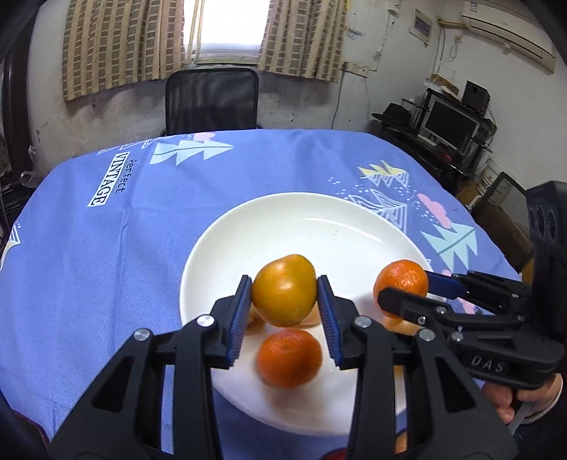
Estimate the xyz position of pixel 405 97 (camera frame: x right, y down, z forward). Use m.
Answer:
(0.963, -1.001, 1.298)

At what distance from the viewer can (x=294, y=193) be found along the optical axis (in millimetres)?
265

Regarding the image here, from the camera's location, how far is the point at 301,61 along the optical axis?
0.872 metres

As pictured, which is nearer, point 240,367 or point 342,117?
point 240,367

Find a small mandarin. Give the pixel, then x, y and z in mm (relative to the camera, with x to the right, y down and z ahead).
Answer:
[289,357], at (4, 86, 121)

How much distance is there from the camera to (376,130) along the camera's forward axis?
1459 mm

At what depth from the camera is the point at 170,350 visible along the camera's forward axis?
0.210 ft

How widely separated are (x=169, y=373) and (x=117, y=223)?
7.78 inches

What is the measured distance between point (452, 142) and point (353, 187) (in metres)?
1.472

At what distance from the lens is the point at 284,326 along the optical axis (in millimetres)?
110

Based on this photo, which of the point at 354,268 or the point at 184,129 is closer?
the point at 354,268

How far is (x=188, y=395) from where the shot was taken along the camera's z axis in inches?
1.63

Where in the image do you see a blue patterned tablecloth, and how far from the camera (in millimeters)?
(106, 247), 193 millimeters

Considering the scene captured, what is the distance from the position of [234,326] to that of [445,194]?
0.508m

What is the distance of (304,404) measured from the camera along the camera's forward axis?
12.0 centimetres

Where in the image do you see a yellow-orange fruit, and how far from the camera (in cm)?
(284, 289), 10.5 cm

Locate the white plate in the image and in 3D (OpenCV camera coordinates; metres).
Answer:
(283, 226), at (0.000, 0.002, 0.250)

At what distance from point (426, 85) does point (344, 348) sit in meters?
1.823

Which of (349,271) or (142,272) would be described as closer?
(142,272)

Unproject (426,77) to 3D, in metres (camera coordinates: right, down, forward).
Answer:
(1.188, -1.222, 1.194)

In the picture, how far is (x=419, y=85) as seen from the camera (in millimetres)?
1241
